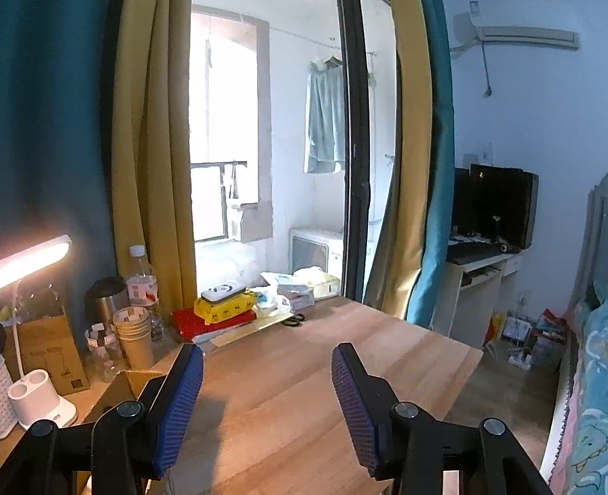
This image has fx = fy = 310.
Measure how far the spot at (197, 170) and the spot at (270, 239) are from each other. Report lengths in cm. 86
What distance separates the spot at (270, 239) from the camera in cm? 270
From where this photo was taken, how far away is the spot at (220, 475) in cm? 32
